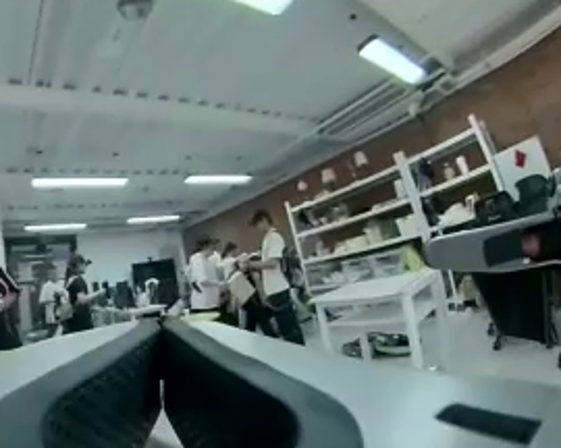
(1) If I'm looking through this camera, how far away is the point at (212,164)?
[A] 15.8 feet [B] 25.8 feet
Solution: A
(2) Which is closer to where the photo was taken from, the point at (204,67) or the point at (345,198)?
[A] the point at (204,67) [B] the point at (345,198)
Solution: A
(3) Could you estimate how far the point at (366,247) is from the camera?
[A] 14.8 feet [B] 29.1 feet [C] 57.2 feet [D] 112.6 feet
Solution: A
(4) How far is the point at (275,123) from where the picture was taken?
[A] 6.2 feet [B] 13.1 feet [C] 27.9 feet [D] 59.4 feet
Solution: B
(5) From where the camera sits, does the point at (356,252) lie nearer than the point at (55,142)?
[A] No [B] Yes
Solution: A
